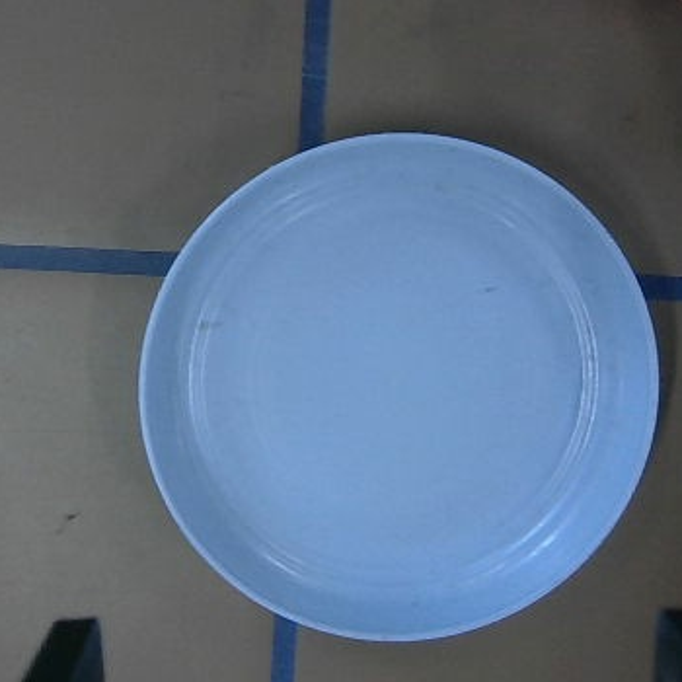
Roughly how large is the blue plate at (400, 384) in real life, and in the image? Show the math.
Actual span ≈ 20.2 cm
Edge pixels: (141, 386), (657, 386)
Span in the image = 657 - 141 = 516 px
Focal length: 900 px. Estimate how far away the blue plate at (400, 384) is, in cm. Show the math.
Depth = focal length · actual span / span in the image = 900 · 20.2 / 516 = 35.2 cm
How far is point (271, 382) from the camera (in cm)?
36.4
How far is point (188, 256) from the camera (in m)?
0.352
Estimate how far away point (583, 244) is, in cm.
34.2
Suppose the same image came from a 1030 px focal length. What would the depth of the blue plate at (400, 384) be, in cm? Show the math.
Depth = focal length · actual span / span in the image = 1030 · 20.2 / 516 = 40.3 cm
